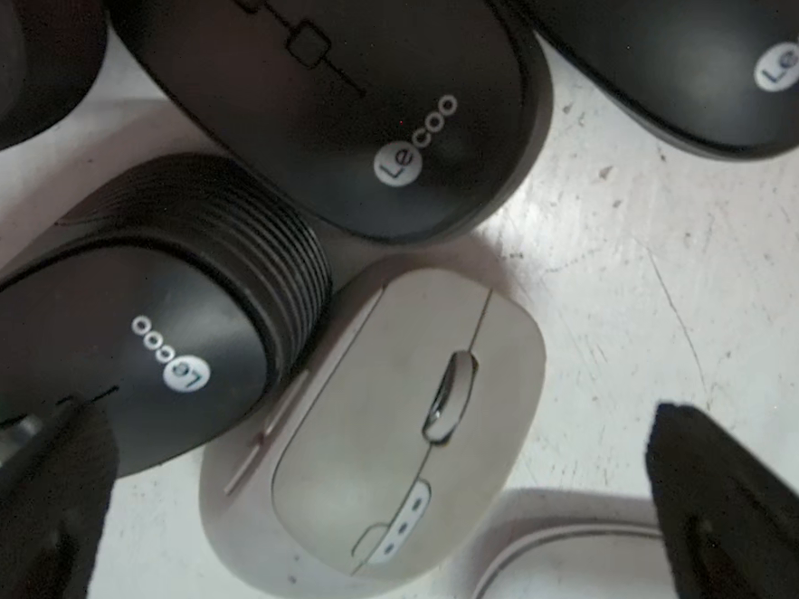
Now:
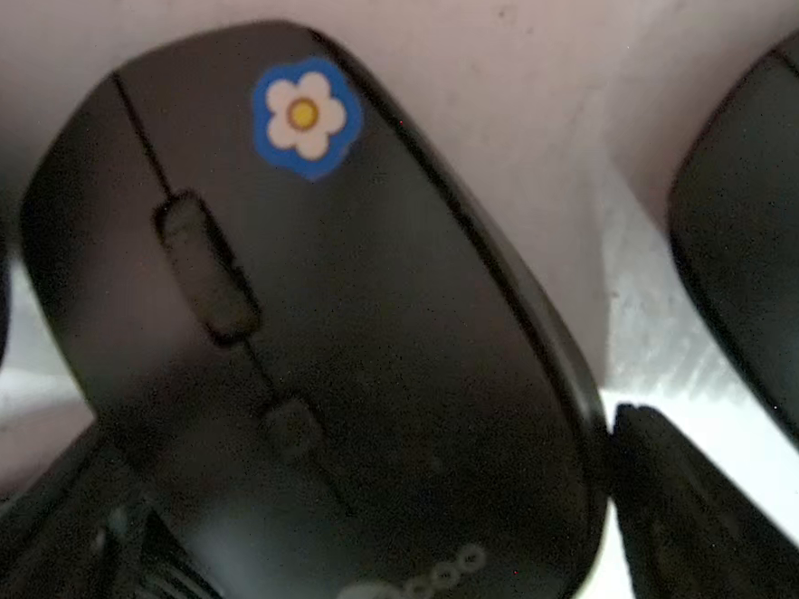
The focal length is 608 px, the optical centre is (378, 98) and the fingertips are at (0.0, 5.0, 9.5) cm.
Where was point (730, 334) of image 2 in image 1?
out of view
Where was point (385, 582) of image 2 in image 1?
[399, 139]
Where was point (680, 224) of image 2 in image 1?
out of view
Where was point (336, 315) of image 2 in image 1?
out of view
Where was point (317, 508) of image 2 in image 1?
[339, 96]
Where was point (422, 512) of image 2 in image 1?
[409, 81]
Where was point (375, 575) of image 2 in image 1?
[392, 136]
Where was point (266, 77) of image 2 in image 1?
out of view
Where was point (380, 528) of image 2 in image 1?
[385, 99]
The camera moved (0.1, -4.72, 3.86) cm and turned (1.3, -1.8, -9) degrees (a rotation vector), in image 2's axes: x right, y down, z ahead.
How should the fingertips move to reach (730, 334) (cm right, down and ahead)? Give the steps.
Match in image 1: out of view, so can't triangulate
Depth by eye ≈ 8.0 cm
Right of the camera ≈ 4.6 cm
Down from the camera ≈ 2.9 cm
Offset = (right, down, depth) - fingertips = (4.6, 2.9, 8.0) - (0.0, 5.0, 9.5) = (4.6, -2.1, -1.5) cm
If I closed now, would that point be between the fingertips? no
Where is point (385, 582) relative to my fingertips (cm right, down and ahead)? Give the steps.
Match in image 1: (399, 139)
Lens distortion: small
Corrected for the turn = (399, 139) rotated by (-1.3, 1.8, 9) degrees = (410, 157)
Shift in y = 157 - 582 = -425 px
Pixels from centre = 157 - 98 = 59 px
Depth = (focal length · move down - pixels from centre · move ahead) / shift = (608 · (-4.72) - 59 · 3.86) / (-425) = (-2869.76 - 227.74) / (-425) = -3097.5 / (-425) = 7.3 cm
Right of the camera ≈ 0.1 cm
Down from the camera ≈ 5.4 cm
Offset = (right, down, depth) - fingertips = (0.1, 5.4, 7.3) - (0.0, 5.0, 9.5) = (0.1, 0.4, -2.2) cm
If I closed now, would that point be between the fingertips? yes
